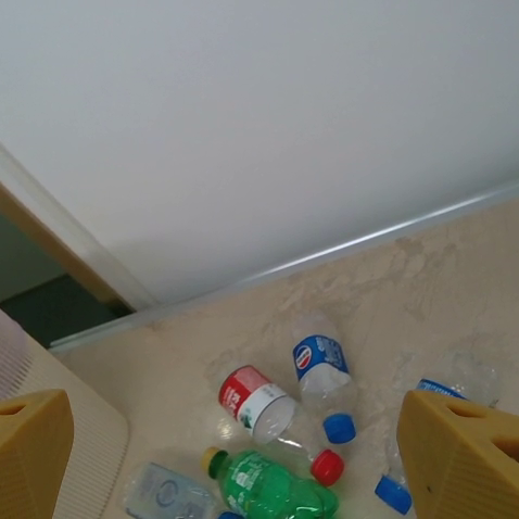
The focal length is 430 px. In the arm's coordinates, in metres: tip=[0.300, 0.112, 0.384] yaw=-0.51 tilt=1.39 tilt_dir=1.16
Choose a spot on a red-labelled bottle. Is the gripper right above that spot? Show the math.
Red-labelled bottle: pixel (256, 397)
Going straight down, the gripper lands: below the picture
Offset right in the picture ≈ -0.153 m
Offset up in the picture ≈ 0.222 m
Picture right, in the arm's axes = (cos(yaw), sin(yaw)) = (cos(-0.51), sin(-0.51)) = (0.873, -0.488)
Picture up, in the arm's axes = (-sin(yaw), cos(yaw)) = (0.488, 0.873)
Move = offset right × picture right + offset up × picture up = -0.153 × (0.873, -0.488) + 0.222 × (0.488, 0.873) = (-0.025, 0.268) m
Goal = tip + move = (0.300, 0.112) + (-0.025, 0.268) = (0.275, 0.380) m
Length of the move = √((-0.025)² + 0.268²) = 0.269 m
Lined up (within 0.02 m)? 0.269 ≥ 0.02, so no
